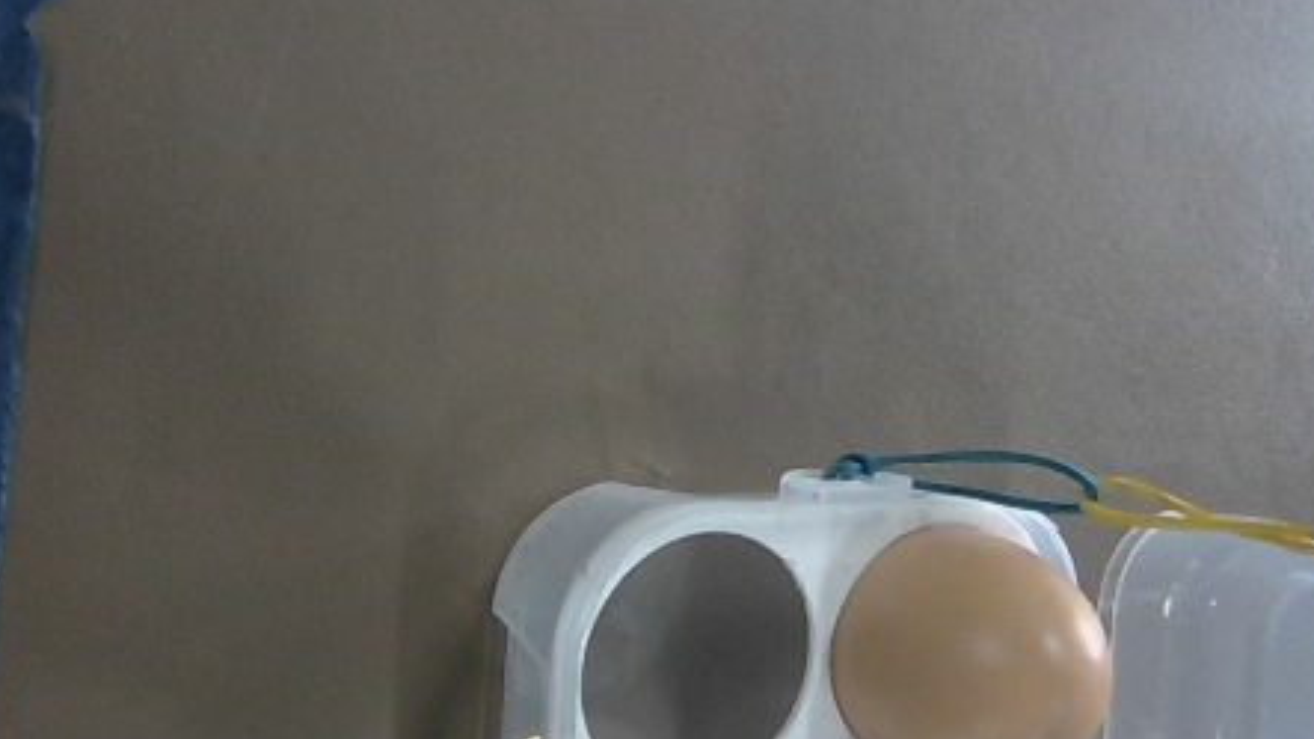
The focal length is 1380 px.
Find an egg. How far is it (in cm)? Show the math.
Pixel: (968, 660)
Endpoints: (832, 655), (1107, 655)
Span in pixels = 1107 - 832 = 275 px
Physical span ≈ 4.5 cm
Depth = focal length · physical span / span in pixels = 1380 · 4.5 / 275 = 22.6 cm
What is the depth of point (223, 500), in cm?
21.1
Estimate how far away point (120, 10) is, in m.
0.200
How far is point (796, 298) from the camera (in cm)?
26.2
